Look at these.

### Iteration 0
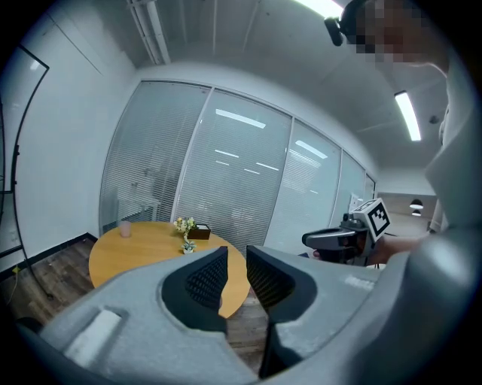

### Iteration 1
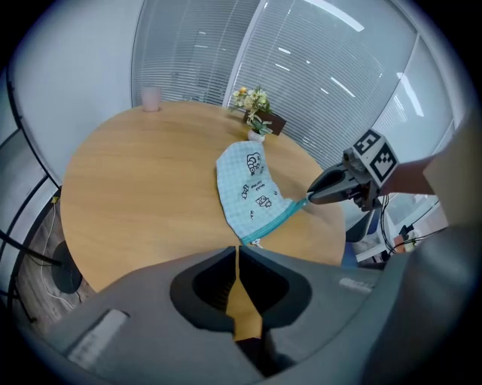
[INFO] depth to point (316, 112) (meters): 0.7
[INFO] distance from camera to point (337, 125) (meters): 0.7
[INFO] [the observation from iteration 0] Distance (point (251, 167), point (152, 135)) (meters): 1.3
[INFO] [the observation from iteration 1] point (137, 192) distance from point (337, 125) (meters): 1.2
